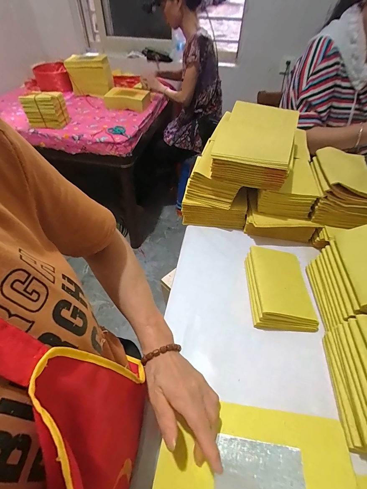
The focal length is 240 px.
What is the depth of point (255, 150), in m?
0.53
